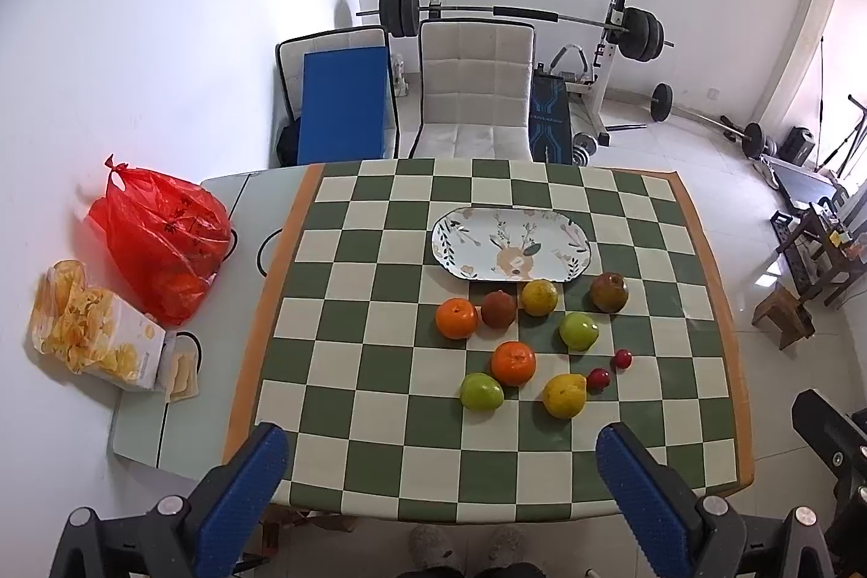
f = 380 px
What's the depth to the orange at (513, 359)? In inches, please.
19.7 in.
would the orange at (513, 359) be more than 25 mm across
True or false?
True.
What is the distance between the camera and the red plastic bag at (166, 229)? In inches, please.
19.7 in.
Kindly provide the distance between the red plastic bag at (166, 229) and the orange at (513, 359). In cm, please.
60.0 cm.
